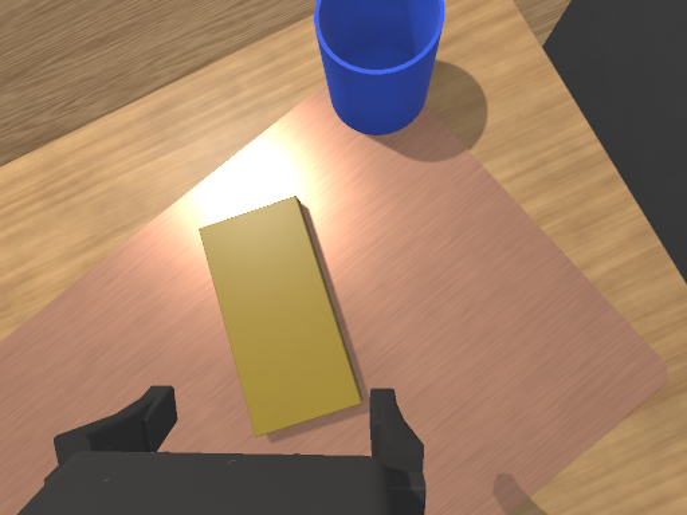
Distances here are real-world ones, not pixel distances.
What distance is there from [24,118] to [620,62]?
5.812 feet

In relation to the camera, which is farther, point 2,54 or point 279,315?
point 2,54

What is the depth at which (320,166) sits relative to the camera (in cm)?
34.3

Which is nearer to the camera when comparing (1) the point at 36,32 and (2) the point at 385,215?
(2) the point at 385,215

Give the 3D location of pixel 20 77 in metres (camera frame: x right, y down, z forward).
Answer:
(-1.175, -0.657, 1.448)

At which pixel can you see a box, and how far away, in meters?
[279,317], 0.309 meters

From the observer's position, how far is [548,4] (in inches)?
51.67

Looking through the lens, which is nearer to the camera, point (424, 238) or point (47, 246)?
point (424, 238)

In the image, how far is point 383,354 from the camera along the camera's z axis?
0.318 m

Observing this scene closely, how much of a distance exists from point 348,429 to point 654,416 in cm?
23.0

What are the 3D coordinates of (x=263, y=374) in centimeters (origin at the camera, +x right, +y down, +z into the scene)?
(-6.1, 9.0, 30.4)

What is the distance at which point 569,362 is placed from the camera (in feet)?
1.002

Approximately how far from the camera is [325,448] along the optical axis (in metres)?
0.313

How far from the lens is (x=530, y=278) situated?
1.037 feet

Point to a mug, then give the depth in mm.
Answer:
(379,47), 349 mm

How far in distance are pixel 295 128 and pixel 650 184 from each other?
0.541 metres

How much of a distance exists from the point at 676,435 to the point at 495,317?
15.4 cm

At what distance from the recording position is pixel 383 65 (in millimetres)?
346

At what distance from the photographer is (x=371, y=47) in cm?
34.9
